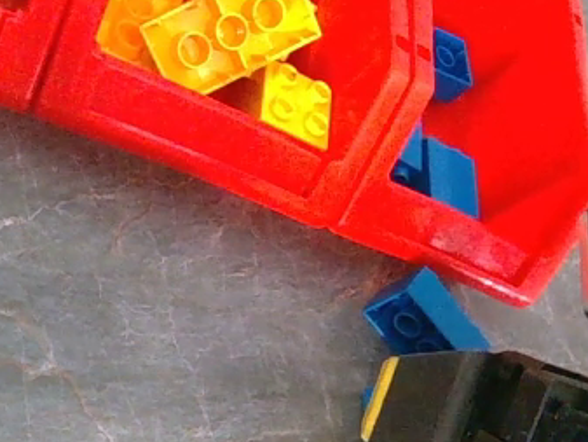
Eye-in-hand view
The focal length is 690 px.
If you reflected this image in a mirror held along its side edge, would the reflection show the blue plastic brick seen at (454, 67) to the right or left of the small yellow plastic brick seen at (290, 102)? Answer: Left
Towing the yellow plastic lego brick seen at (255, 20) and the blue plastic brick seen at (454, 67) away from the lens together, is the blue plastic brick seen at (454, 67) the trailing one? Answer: No
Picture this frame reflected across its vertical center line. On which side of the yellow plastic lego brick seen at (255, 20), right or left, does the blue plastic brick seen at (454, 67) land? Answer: Left
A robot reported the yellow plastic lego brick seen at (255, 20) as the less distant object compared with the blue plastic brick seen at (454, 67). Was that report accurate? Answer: Yes
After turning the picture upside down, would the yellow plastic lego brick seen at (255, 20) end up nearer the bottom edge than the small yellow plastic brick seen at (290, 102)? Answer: Yes
